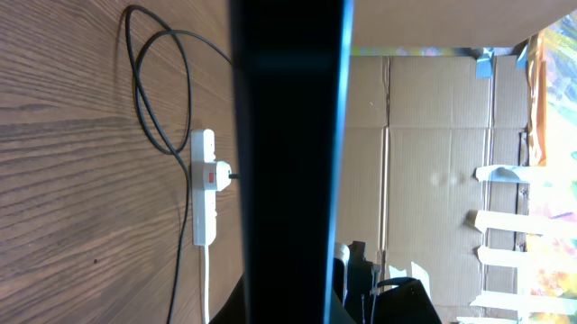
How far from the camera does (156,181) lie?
386 millimetres

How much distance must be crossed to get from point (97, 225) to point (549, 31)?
1162 mm

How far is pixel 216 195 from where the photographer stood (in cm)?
63.0

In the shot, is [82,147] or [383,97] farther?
[383,97]

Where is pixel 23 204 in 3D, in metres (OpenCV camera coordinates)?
(-0.187, 0.030, 0.204)

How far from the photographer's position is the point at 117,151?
30.6 cm

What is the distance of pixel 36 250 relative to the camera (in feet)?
0.702

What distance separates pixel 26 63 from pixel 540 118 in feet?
3.686

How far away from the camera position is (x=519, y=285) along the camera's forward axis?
0.893 meters

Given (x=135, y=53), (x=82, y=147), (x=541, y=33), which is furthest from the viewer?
(x=541, y=33)

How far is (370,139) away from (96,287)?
2.539ft

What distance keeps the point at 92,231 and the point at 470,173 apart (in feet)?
3.111

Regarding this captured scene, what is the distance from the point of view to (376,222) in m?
0.912

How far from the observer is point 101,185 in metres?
0.282

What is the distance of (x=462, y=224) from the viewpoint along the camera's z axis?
89.1cm

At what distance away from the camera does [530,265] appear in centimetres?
88.5

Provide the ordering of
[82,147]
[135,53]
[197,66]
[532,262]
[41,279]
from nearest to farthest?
1. [41,279]
2. [82,147]
3. [135,53]
4. [197,66]
5. [532,262]

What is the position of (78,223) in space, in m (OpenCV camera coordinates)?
(-0.184, 0.053, 0.254)

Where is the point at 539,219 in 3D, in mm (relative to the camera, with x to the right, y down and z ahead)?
(752, 170, 871)

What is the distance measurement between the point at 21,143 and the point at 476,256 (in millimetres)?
1078

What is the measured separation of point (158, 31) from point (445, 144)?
0.817 metres

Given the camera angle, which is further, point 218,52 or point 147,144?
point 218,52

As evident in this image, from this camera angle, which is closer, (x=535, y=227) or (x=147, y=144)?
(x=147, y=144)
